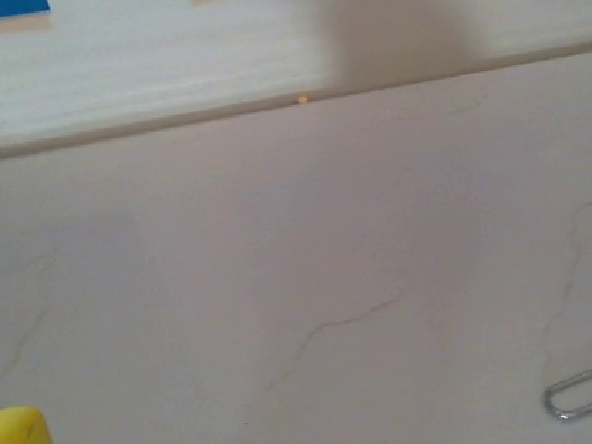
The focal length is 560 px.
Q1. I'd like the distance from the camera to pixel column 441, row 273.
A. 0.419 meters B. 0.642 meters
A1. A

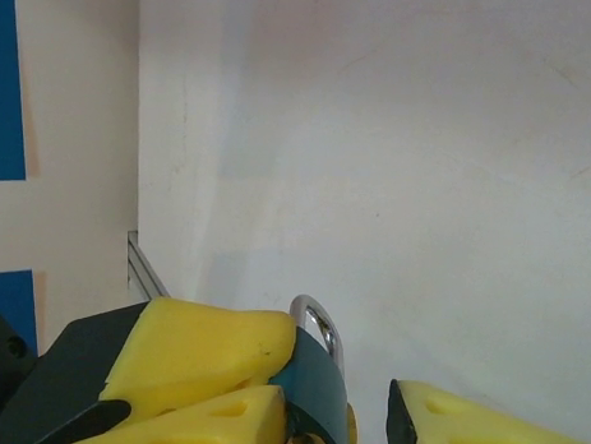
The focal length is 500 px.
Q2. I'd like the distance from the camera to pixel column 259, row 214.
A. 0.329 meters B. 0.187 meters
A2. A

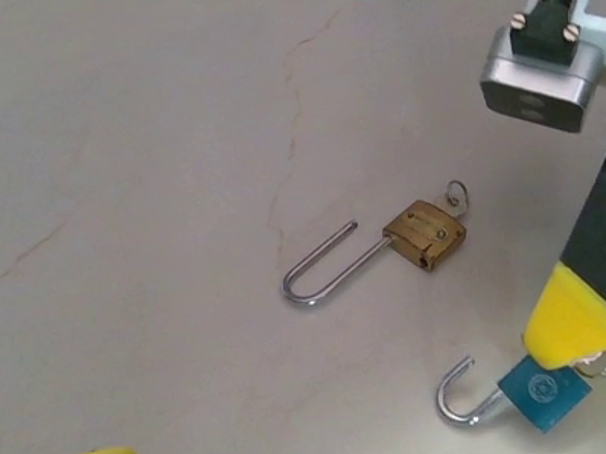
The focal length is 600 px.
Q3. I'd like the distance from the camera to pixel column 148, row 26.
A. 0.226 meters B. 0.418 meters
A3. B

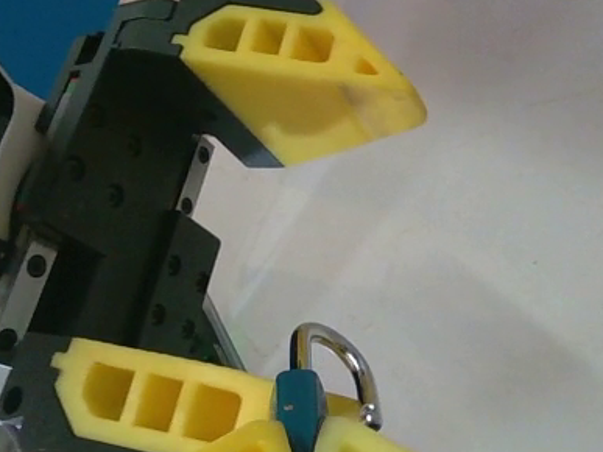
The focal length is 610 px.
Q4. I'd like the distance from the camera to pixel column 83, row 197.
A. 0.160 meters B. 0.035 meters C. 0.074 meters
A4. A

